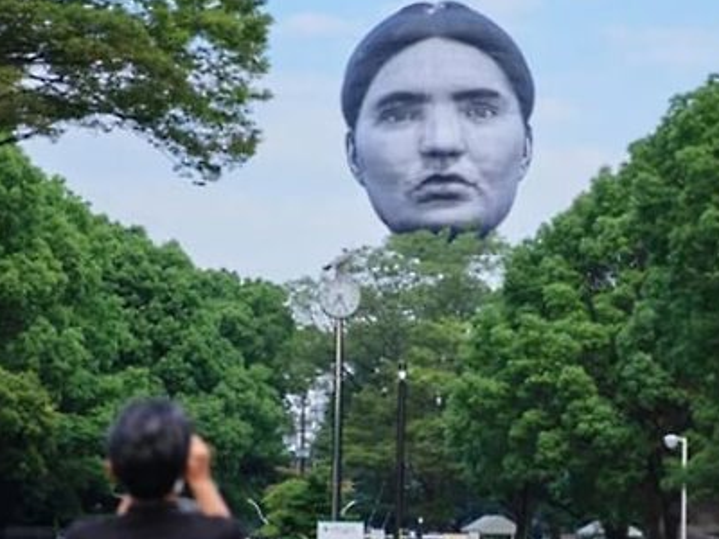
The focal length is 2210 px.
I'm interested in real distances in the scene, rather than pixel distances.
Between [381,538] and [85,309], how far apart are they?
15.5 metres

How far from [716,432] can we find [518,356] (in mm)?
16252

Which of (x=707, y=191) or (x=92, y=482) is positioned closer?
(x=707, y=191)

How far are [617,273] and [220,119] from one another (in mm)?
38938

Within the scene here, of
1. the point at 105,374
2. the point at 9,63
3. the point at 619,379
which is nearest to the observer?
the point at 9,63

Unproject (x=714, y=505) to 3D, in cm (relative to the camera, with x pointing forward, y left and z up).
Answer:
(6641, -1075, -716)

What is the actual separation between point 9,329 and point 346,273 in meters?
26.4

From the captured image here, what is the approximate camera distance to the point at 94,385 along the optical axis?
72.3m

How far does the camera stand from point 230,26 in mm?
30864

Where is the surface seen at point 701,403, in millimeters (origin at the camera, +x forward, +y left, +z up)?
(58108, -9060, -3542)

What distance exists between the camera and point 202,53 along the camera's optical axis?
3124cm

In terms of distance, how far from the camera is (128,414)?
20.3 ft

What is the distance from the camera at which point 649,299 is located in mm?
59278

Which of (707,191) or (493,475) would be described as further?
(493,475)

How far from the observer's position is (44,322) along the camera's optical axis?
66612mm

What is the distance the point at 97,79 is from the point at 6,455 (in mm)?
30548

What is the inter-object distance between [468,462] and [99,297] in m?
13.7

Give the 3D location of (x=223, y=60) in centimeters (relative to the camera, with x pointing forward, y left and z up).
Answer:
(3150, 191, 296)

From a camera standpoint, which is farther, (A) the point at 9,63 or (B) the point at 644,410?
(B) the point at 644,410

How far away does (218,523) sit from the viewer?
6067mm

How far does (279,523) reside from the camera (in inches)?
1867

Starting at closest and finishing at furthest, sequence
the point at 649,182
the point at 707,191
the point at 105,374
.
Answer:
1. the point at 707,191
2. the point at 649,182
3. the point at 105,374

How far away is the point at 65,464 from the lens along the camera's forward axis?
232ft
